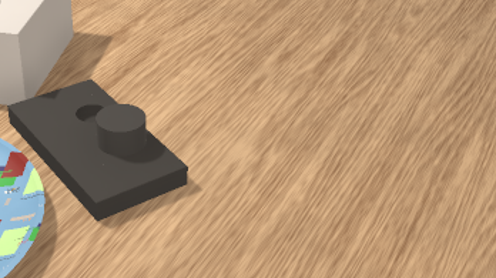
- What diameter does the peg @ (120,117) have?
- 4 centimetres
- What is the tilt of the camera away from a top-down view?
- 55°
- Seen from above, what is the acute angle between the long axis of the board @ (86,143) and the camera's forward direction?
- 40°
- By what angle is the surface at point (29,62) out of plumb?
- 0°
